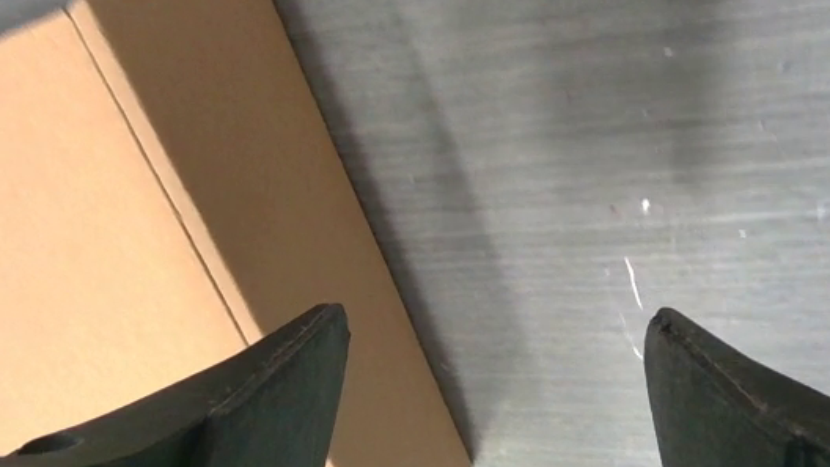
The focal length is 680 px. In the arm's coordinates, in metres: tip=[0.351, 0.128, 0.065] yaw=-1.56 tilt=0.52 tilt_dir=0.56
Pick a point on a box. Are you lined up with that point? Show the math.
Box: at (107, 217)
Spot straight below the gripper: (546, 224)
Error right in the picture: about -0.089 m
Error up in the picture: about 0.018 m
Picture right, in the arm's axes = (cos(yaw), sin(yaw)) = (cos(-1.56), sin(-1.56)) = (0.011, -1.000)
Picture up, in the arm's axes = (-sin(yaw), cos(yaw)) = (1.000, 0.011)
Move = error right * picture right + error up * picture up = -0.089 * (0.011, -1.000) + 0.018 * (1.000, 0.011) = (0.017, 0.089) m
New position = tip + move = (0.351, 0.128) + (0.017, 0.089) = (0.368, 0.217) m
Length of the move = sqrt(0.017^2 + 0.089^2) = 0.091 m
Lined up (within 0.02 m)? 0.091 >= 0.02, so no
